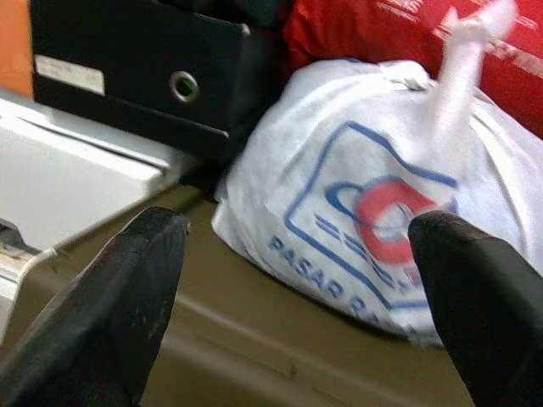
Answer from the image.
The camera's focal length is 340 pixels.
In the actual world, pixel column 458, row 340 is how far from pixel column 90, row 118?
About 360mm apart.
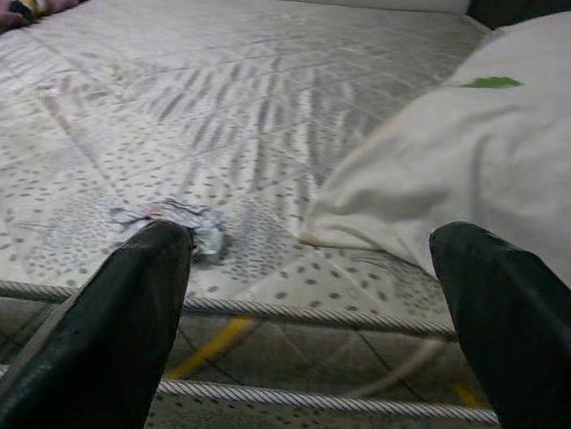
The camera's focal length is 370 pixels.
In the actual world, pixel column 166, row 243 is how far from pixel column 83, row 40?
About 890mm apart.
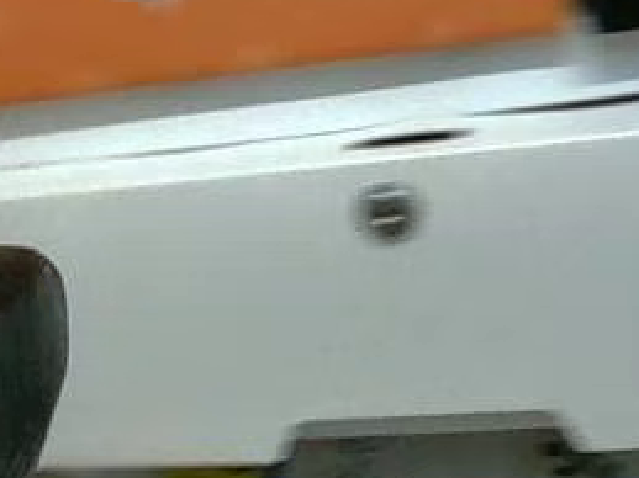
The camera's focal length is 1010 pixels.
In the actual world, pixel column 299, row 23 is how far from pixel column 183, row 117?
About 60mm apart.
